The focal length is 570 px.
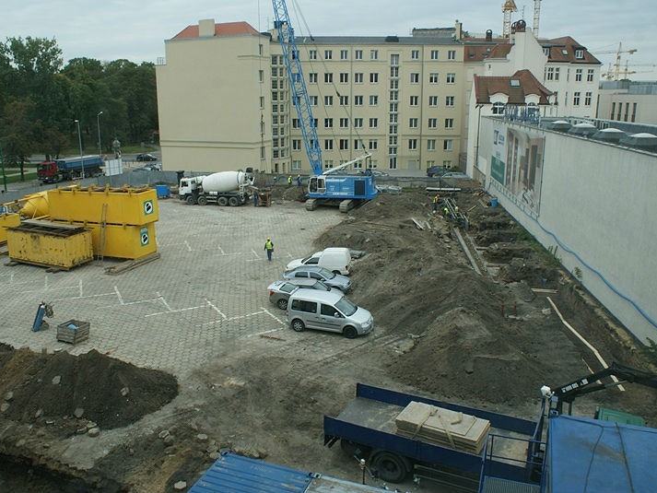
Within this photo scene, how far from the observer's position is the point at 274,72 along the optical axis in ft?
183

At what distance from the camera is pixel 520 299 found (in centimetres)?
2033

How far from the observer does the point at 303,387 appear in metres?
14.8

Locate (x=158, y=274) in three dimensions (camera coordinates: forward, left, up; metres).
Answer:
(25.05, 7.57, -1.23)

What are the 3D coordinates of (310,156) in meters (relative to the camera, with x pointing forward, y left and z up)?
(50.99, 1.66, 8.15)

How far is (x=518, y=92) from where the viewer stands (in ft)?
162

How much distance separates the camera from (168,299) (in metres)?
21.7

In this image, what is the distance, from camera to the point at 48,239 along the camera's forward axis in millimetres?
25221

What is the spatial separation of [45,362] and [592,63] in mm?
60878

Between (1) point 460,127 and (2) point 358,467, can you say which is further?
(1) point 460,127

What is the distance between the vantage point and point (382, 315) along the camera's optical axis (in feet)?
63.2

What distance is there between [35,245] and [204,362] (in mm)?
13891

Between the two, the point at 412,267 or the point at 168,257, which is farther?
the point at 168,257

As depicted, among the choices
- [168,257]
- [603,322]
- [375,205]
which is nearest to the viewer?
[603,322]

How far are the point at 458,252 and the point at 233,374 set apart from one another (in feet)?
53.8

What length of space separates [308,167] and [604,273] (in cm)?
4448

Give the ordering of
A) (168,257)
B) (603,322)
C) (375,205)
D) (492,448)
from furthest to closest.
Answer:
(375,205) → (168,257) → (603,322) → (492,448)

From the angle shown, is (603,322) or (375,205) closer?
(603,322)

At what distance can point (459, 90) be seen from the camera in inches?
2345

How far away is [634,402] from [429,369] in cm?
488

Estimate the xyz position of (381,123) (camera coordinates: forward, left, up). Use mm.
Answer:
(60042, -5571, 13106)

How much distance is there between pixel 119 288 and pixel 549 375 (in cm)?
1659

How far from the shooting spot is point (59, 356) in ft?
47.2
